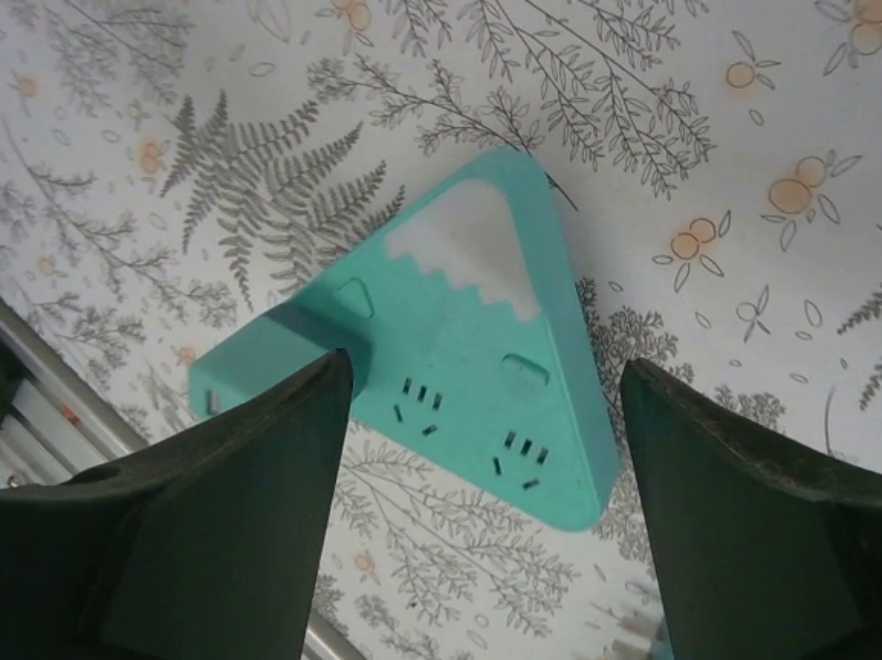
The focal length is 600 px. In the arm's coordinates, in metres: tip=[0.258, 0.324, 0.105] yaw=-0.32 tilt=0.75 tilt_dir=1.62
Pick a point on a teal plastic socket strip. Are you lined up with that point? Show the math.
Teal plastic socket strip: pixel (453, 309)
Going straight down, the gripper lands at: (532, 327)
Gap right in the image ≈ -0.028 m
Gap up in the image ≈ 0.003 m
Image right, in the arm's axes = (cos(yaw), sin(yaw)) = (cos(-0.32), sin(-0.32)) = (0.949, -0.315)
Image up, in the arm's axes = (-sin(yaw), cos(yaw)) = (0.315, 0.949)
Move = gap right × image right + gap up × image up = -0.028 × (0.949, -0.315) + 0.003 × (0.315, 0.949) = (-0.026, 0.012) m
Goal = tip + move = (0.258, 0.324) + (-0.026, 0.012) = (0.232, 0.336) m
Length of the move = √((-0.026)² + 0.012²) = 0.029 m
Lined up (within 0.02 m)? 0.029 ≥ 0.02, so no
